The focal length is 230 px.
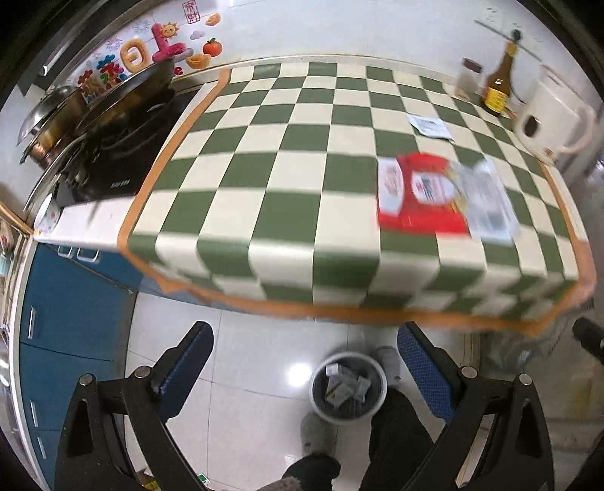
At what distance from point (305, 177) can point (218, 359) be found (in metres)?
0.948

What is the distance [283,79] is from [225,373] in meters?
1.112

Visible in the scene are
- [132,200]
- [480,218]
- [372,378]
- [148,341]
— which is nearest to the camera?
[480,218]

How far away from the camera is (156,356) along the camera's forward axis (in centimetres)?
94.1

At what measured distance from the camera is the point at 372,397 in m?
0.656

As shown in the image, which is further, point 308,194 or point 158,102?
point 158,102

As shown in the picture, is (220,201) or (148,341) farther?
(148,341)

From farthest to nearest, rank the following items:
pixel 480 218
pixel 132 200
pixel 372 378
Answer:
pixel 372 378, pixel 132 200, pixel 480 218

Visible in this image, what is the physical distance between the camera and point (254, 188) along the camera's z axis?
11.62 inches

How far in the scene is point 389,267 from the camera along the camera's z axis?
24.8 cm

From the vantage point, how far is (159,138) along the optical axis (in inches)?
15.19

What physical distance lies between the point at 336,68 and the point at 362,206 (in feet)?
1.528

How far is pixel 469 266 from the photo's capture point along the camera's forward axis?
0.754 feet

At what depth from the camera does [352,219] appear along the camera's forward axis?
0.864 feet

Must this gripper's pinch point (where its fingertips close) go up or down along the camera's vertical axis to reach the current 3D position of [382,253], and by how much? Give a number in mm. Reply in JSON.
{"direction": "up", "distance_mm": 37}

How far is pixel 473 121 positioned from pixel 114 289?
154.4cm

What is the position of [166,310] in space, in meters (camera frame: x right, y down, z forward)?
(-0.725, 0.287, 1.038)

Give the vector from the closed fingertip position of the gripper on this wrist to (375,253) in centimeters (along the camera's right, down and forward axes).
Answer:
(7.8, -3.7, 11.4)

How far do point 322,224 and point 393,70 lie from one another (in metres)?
0.550

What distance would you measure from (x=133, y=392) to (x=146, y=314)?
1.314m

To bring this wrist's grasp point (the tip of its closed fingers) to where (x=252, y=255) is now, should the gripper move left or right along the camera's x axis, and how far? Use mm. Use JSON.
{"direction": "left", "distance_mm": 60}

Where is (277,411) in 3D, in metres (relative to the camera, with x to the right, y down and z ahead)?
(-0.117, 0.670, 0.825)

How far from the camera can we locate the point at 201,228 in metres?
0.276

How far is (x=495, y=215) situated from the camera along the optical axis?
0.249 metres

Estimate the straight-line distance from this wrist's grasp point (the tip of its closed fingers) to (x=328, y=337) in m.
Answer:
0.878

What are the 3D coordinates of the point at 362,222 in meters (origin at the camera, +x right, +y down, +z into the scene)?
(0.067, -0.038, 0.261)

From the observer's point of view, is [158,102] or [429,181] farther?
[158,102]
